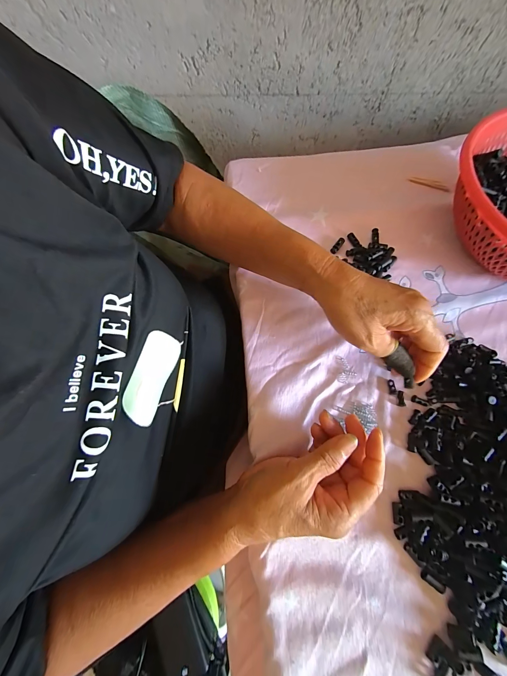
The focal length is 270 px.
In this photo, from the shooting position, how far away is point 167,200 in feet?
0.981

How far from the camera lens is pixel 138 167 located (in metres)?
0.246

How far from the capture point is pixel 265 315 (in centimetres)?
34.1

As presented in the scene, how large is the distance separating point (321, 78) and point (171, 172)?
50.9cm

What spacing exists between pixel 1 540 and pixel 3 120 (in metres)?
0.234

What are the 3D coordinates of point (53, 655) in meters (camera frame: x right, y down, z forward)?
(-0.161, 0.256, 0.222)

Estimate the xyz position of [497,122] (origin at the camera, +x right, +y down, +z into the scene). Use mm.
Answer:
(304, -269, 342)

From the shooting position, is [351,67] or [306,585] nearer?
[306,585]

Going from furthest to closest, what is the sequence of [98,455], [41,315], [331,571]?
[331,571], [98,455], [41,315]

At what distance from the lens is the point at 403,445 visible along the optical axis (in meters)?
0.290

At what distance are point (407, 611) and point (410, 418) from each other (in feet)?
0.544

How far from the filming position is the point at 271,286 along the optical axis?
14.06 inches

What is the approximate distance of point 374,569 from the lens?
0.821 feet

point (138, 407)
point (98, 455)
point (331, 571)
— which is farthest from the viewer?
point (331, 571)

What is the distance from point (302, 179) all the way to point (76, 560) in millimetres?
518

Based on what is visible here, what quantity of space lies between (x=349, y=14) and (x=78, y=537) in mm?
812

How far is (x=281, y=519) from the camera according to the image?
211mm

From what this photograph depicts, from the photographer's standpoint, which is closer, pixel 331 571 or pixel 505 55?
pixel 331 571

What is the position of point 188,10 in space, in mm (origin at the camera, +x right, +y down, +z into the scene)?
(-108, -547, 459)

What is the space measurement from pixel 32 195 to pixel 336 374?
301 millimetres

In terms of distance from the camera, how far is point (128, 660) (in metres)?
0.450

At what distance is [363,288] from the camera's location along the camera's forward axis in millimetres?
234

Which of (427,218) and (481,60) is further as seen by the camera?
(481,60)
